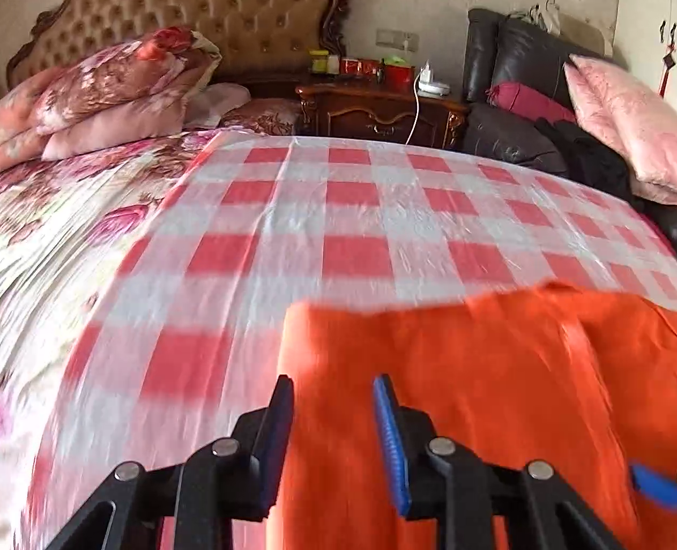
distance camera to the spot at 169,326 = 21.4 cm
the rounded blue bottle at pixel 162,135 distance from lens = not in view
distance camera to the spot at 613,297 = 21.3 cm
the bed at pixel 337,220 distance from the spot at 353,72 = 107.9 cm
